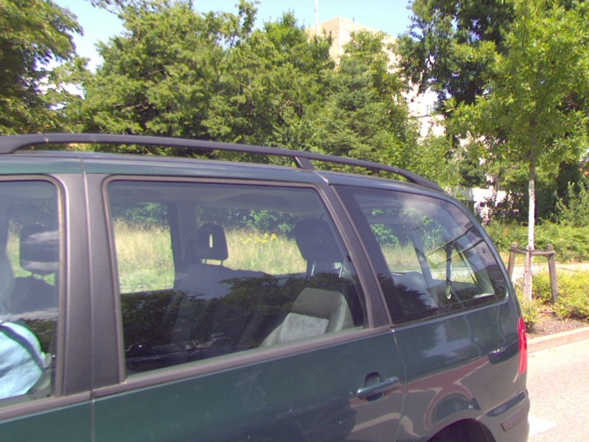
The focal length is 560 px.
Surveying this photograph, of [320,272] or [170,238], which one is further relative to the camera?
[320,272]

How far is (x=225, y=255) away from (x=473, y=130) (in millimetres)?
6912

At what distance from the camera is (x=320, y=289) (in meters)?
3.70

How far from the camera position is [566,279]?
9.51 metres

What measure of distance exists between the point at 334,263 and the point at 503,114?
6.38m

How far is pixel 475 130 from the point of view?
9023 mm

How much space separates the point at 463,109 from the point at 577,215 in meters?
16.4

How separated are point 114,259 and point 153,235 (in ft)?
0.54

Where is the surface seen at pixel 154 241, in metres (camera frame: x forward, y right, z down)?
(1.67, -0.40, 0.06)

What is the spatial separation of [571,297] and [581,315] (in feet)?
1.16

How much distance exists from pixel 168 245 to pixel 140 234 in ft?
0.33

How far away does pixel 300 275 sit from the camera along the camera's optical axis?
146 inches

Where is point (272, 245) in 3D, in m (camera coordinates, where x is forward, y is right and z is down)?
(1.87, -0.07, 0.08)

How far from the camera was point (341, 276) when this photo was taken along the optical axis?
3.65 m

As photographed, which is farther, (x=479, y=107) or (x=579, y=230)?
(x=579, y=230)

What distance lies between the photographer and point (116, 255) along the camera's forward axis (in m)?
1.61

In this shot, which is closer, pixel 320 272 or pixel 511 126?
pixel 320 272

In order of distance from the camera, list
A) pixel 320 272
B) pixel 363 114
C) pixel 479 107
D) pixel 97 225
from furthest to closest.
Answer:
pixel 363 114, pixel 479 107, pixel 320 272, pixel 97 225

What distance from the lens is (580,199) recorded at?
79.2ft

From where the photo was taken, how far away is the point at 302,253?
2.04m

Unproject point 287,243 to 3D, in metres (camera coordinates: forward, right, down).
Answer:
(1.91, -0.02, 0.07)

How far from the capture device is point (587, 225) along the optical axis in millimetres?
20719

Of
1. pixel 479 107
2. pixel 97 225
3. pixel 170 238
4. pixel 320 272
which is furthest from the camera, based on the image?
pixel 479 107
